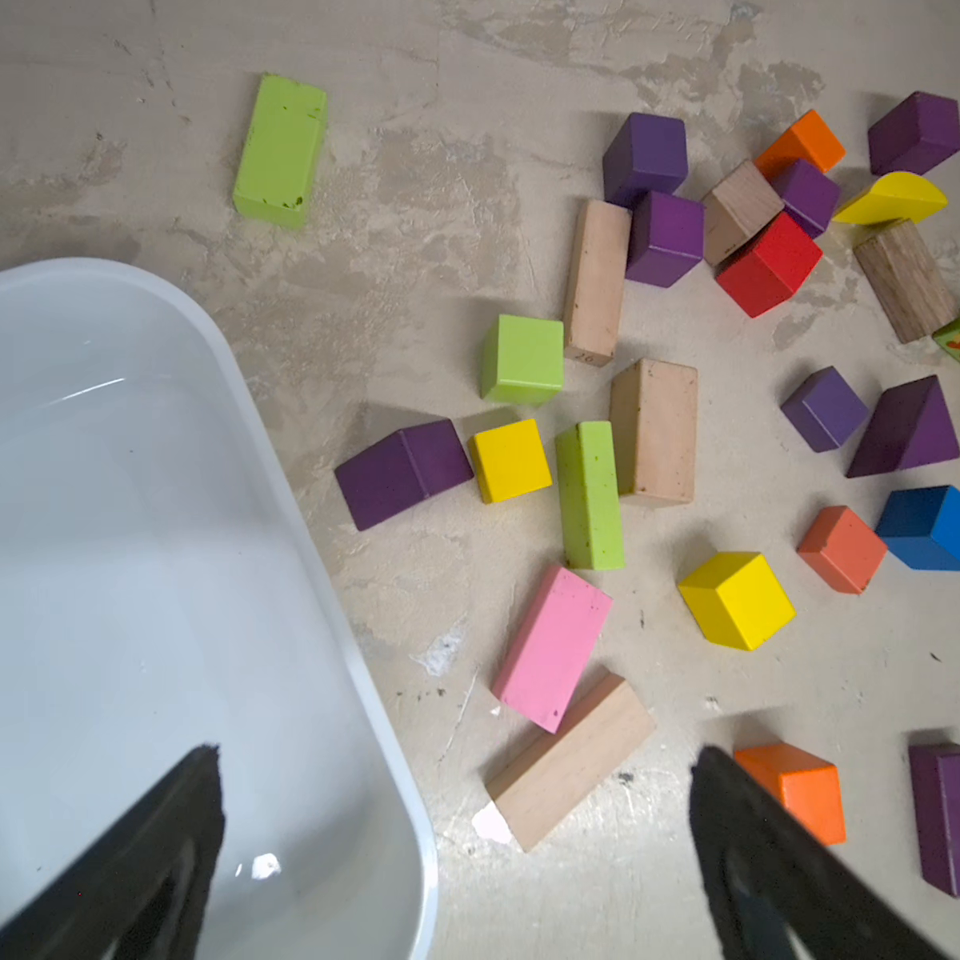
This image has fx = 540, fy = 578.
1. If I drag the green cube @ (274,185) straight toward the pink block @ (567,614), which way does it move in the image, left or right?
right
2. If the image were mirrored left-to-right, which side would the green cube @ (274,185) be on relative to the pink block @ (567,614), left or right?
right
